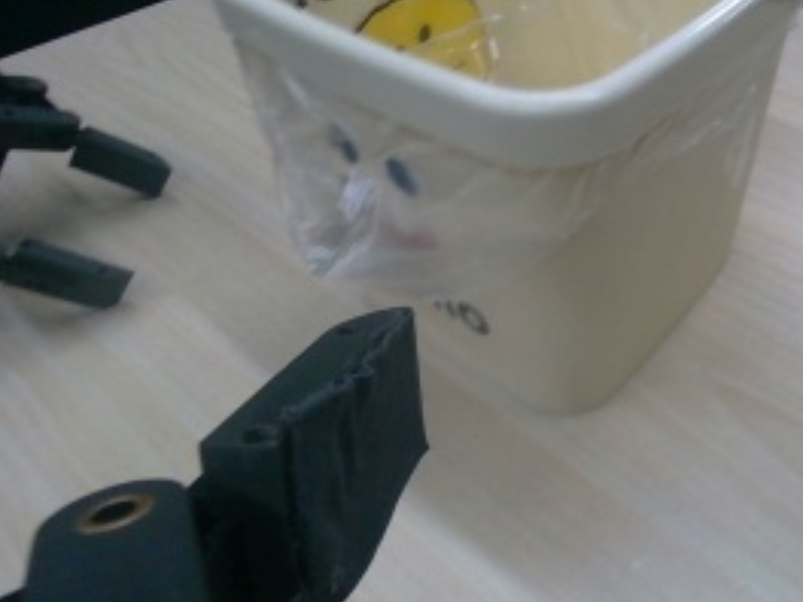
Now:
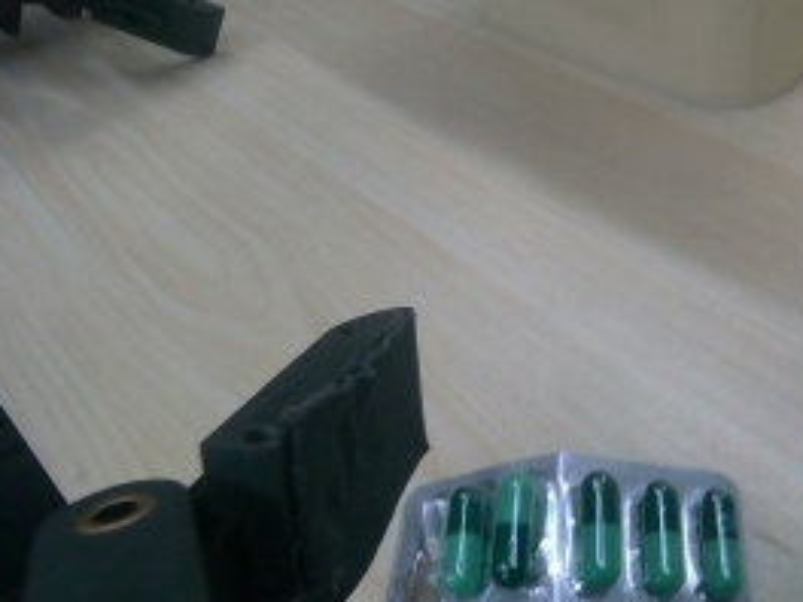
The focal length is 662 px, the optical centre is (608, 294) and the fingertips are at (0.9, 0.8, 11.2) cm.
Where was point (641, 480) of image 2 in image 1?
out of view
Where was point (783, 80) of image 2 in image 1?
[603, 390]
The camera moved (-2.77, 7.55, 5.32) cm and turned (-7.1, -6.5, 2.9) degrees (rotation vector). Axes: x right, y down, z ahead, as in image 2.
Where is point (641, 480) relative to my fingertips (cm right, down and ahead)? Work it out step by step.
Same point in image 1: out of view, so can't triangulate
Estimated depth ≈ 13.0 cm
Right of the camera = (x - centre x) × depth / focal length = (641 - 608) × 13.0 / 662 = 0.6 cm
Down from the camera = (y - centre y) × depth / focal length = (480 - 294) × 13.0 / 662 = 3.7 cm
Offset = (right, down, depth) - fingertips = (0.6, 3.7, 13.0) - (0.9, 0.8, 11.2) = (-0.3, 2.9, 1.8) cm
Would closing now pinch that exact spot? no
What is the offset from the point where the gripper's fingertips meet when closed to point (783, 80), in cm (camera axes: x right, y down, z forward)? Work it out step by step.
Same point in image 1: (603, 390)
Lens distortion: small
Corrected for the turn = (603, 390) rotated by (7.1, 6.5, -2.9) degrees = (681, 306)
Parallax in y = 306 - 80 = 226 px
Pixels from centre = 306 - 294 = 12 px
Depth = (focal length × move down - pixels from centre × move ahead) / parallax = (662 × 7.55 - 12 × 5.32) / 226 = (4998.1 - 63.84) / 226 = 4934.26 / 226 = 21.8 cm
Right of the camera = (x - centre x) × depth / focal length = (783 - 608) × 21.8 / 662 = 5.8 cm
Down from the camera = (y - centre y) × depth / focal length = (80 - 294) × 21.8 / 662 = -7.0 cm
Offset = (right, down, depth) - fingertips = (5.8, -7.0, 21.8) - (0.9, 0.8, 11.2) = (4.9, -7.8, 10.6) cm
Would closing now pinch that exact spot? no
